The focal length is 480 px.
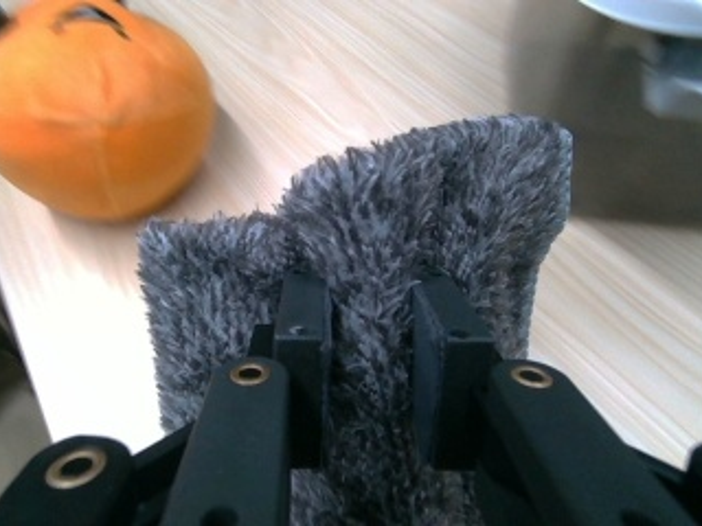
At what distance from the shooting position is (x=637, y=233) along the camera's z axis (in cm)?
28.1

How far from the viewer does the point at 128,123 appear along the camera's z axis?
0.207m

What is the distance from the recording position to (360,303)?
9.2cm

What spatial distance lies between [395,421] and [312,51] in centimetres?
36.0

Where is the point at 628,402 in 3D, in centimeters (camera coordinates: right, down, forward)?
(12.4, 6.2, 22.2)

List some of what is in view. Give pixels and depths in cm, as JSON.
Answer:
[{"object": "sock", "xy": [422, 198], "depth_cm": 9.4}]

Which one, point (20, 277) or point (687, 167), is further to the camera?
point (687, 167)

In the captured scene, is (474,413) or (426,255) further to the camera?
(426,255)

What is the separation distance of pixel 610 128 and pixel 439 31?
162 millimetres

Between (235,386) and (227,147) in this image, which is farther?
(227,147)

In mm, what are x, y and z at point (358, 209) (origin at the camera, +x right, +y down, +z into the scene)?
(1, -10, 92)

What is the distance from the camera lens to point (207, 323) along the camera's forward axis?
0.095 meters

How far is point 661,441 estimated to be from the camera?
8.36 inches

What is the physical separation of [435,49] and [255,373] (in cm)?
38.2

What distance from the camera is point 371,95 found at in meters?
0.352

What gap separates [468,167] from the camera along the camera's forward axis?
0.098m

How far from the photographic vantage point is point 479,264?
10.2cm

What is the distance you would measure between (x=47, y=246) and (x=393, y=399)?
25.1cm
